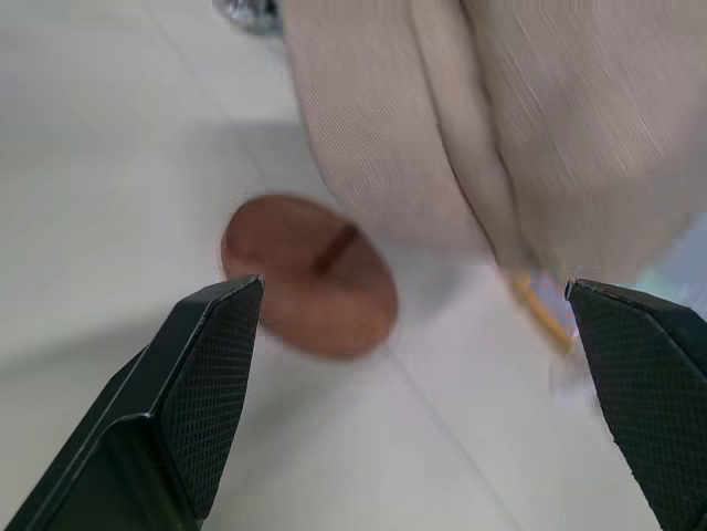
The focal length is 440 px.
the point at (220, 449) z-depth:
8.0 centimeters.
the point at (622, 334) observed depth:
8.4 centimeters.
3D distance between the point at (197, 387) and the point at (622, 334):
7.9 centimeters.
